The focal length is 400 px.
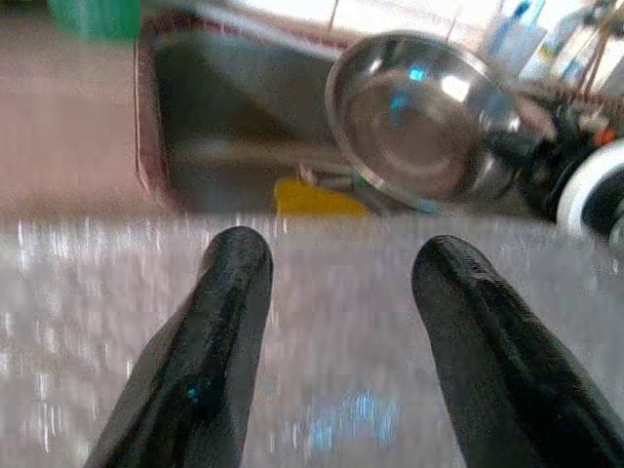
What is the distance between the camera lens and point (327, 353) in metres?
0.133

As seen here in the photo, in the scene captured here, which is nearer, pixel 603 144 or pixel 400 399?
pixel 400 399

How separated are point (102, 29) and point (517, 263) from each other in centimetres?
31.2

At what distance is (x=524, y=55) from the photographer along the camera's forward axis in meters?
0.521

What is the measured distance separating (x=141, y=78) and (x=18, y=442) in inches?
9.40

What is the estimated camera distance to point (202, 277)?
83mm

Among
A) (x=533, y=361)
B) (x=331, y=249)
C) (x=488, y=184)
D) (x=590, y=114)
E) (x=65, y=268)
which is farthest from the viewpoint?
(x=590, y=114)

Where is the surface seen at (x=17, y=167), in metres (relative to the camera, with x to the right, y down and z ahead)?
(-0.134, -0.031, 0.174)

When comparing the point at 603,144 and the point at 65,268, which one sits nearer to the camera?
the point at 65,268

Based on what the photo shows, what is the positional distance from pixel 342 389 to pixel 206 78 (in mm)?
374

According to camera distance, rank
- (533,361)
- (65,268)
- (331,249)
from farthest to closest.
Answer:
(331,249), (65,268), (533,361)

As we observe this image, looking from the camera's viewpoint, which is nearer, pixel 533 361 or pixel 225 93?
pixel 533 361

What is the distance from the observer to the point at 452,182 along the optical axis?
310mm

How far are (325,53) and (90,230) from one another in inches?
14.72

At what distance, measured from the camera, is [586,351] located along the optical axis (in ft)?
0.570

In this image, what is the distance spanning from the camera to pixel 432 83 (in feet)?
1.128

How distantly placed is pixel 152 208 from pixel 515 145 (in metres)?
0.252

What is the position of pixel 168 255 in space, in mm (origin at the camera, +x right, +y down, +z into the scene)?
(-54, 8, 143)

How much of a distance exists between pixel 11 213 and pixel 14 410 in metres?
0.091

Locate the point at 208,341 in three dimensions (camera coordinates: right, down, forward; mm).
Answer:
(-17, 17, 62)

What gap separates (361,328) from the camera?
145 millimetres

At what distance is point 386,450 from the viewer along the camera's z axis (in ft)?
0.384

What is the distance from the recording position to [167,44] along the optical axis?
13.90 inches
